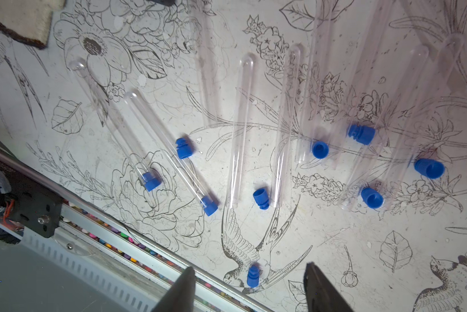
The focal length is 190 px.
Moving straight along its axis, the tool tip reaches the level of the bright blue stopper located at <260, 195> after 11.4 cm.
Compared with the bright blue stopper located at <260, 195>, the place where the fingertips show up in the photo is lower.
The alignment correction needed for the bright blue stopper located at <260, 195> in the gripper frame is 0.9 cm to the right and 3.1 cm down.
